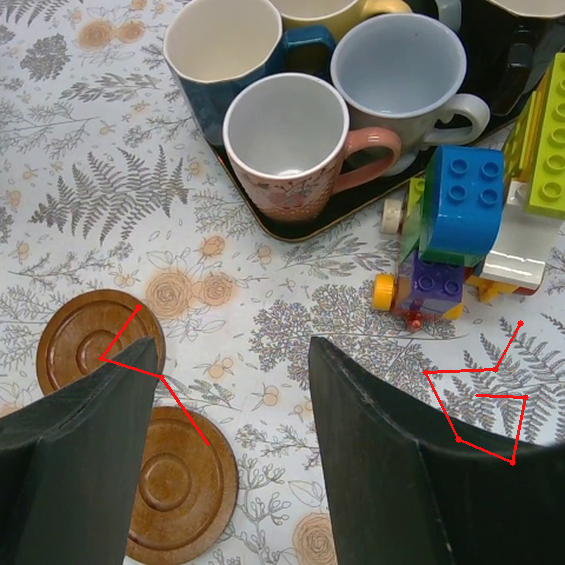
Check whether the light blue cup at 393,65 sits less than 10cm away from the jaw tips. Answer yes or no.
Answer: No.
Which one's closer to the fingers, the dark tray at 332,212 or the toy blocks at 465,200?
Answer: toy blocks
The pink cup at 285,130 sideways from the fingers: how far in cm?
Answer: right by 3.6
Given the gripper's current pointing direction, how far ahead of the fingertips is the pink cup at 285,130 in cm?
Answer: 21.7
